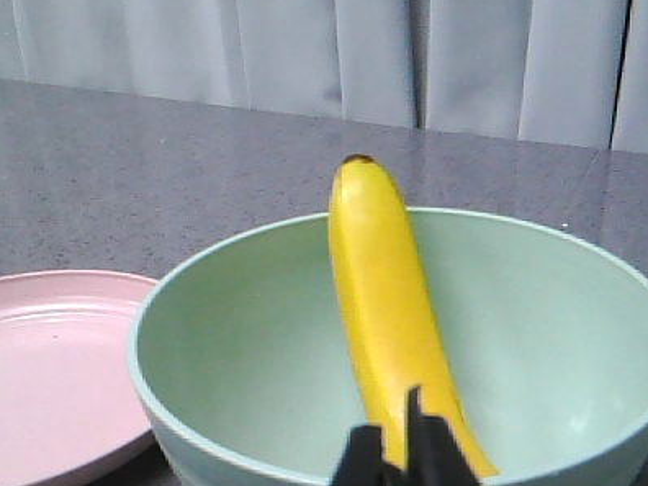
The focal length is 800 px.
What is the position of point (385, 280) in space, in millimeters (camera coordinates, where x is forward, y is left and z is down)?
(339, -26, 16)

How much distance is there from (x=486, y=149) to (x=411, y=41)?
0.139m

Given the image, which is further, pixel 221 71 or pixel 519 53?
pixel 221 71

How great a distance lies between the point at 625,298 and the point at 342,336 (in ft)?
0.458

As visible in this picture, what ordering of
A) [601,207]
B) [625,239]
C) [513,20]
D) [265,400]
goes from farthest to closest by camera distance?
[513,20] → [601,207] → [625,239] → [265,400]

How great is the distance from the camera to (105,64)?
0.994 metres

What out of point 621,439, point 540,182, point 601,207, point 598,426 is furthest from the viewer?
point 540,182

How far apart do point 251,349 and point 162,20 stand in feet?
2.158

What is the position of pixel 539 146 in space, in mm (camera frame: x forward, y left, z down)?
(783, -212, -95)

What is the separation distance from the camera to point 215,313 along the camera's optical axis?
350 millimetres

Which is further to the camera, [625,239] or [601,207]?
[601,207]

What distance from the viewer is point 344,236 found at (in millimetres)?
352

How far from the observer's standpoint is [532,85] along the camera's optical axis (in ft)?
2.549

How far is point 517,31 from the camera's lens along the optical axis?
0.771 m

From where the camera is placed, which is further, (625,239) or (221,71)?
(221,71)

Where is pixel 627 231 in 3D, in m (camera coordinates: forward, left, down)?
(0.592, -0.228, -0.009)

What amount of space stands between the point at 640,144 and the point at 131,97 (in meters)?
0.578

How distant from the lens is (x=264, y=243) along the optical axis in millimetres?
370

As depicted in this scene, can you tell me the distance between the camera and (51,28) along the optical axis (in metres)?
1.005

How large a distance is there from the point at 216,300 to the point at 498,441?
5.54 inches

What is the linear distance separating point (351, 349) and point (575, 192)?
0.393 meters

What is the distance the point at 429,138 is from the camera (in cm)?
81.3

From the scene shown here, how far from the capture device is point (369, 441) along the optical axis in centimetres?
10.5
